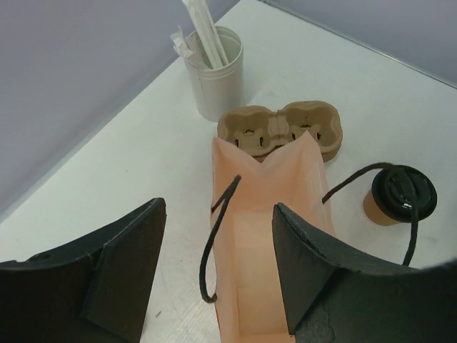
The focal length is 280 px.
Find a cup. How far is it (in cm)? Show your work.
Location: (218, 88)
Edges: (190, 81), (242, 67)
Size in the image = sqrt((242 - 190)^2 + (81 - 67)^2) = 54 px
Physical size: about 9.6 cm
Distance from the camera = focal length * physical size / size in the image = 280 * 9.6 / 54 = 49.8 cm
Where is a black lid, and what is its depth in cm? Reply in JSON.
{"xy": [389, 187], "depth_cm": 40.5}
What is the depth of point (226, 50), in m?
0.52
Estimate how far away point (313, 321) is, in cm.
7.7
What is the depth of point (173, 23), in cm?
64.2
